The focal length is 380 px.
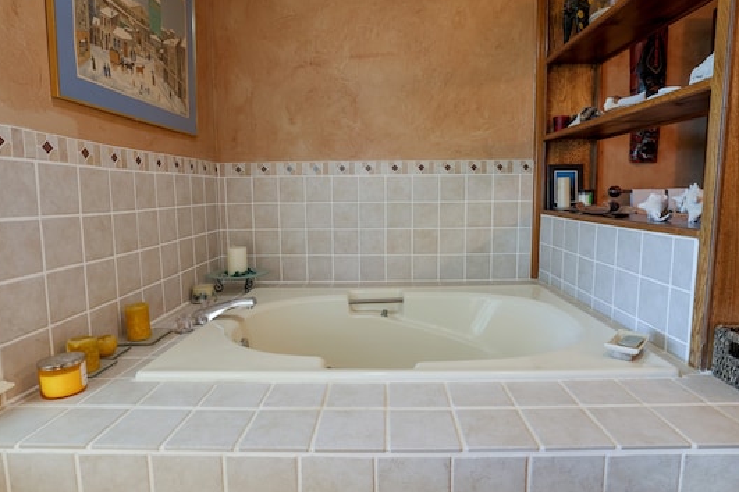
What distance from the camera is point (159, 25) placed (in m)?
1.34

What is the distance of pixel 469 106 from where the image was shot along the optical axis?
68.4 inches

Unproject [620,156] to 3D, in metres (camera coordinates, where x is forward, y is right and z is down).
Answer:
(1.73, 1.17, -0.42)

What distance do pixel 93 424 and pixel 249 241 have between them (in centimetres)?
117

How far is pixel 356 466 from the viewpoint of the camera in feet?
2.12

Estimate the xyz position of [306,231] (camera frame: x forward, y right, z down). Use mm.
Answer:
(1825, -297, -72)

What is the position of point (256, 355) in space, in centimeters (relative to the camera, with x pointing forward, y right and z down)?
(103, -30, 29)

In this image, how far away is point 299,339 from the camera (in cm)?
162

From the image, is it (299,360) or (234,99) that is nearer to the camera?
(299,360)

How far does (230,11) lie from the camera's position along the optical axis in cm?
174

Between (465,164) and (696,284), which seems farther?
(465,164)

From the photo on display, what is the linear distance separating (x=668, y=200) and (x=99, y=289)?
1.66 m

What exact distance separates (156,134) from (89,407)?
938 mm

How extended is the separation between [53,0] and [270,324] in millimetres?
1146

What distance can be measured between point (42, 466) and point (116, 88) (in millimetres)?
976

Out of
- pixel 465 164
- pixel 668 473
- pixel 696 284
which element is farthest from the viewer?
pixel 465 164

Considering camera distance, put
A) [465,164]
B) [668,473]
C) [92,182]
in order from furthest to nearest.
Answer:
1. [465,164]
2. [92,182]
3. [668,473]

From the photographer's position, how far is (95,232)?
42.0 inches

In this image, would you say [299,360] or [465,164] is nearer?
[299,360]

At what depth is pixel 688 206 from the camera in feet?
3.08

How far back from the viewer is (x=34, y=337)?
89 cm

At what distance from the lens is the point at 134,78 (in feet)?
3.98

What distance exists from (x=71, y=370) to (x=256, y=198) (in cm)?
110
